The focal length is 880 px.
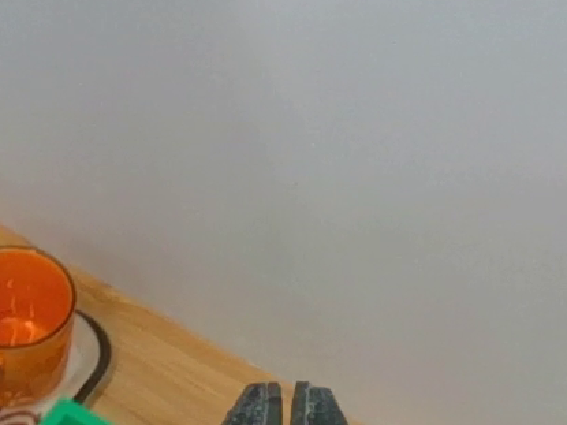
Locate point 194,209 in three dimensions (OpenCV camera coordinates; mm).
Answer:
(-64, -1, 637)

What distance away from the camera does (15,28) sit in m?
0.610

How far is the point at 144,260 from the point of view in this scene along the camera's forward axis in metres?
0.696

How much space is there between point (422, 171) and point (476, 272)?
0.253 ft

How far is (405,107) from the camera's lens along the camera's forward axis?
0.510 metres

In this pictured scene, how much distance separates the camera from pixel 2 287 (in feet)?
2.091

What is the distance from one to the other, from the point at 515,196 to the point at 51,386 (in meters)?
0.354

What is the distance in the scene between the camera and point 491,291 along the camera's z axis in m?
0.557

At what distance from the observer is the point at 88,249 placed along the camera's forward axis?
719mm

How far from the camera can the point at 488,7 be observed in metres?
0.454

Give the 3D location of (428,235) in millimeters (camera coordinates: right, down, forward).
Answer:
(91, 16, 555)

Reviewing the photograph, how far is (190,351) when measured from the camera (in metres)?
0.709

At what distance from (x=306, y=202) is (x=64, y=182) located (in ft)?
0.681

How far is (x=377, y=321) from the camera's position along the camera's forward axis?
61.9 centimetres

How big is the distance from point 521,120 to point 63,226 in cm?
39.1

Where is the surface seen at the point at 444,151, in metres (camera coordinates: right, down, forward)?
(0.093, -0.034, 0.513)

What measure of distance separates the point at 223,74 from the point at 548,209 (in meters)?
0.211

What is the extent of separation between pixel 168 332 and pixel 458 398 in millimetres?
240
